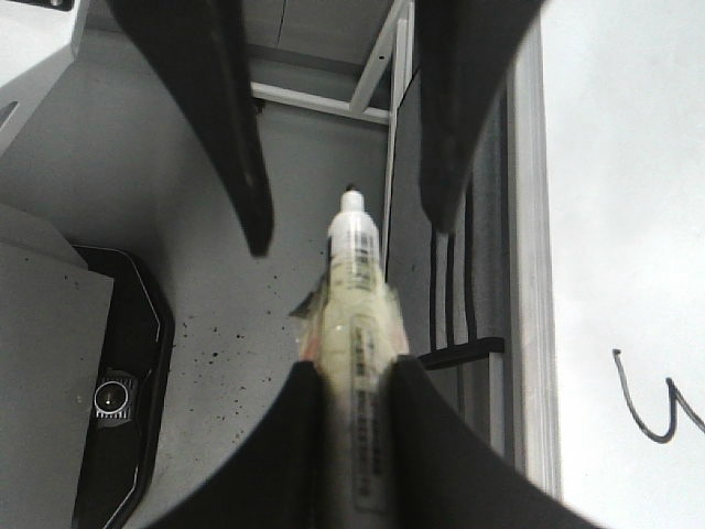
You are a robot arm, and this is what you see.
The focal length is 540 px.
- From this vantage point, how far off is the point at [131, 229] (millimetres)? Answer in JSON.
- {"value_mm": 1067}
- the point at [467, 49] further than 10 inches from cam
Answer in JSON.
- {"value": false}
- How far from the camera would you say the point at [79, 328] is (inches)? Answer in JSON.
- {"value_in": 29.7}
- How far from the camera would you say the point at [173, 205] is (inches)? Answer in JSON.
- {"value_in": 43.4}
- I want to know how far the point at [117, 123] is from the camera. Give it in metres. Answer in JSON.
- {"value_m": 1.125}
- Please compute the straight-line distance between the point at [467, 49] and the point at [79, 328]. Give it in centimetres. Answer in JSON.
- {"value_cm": 78.1}
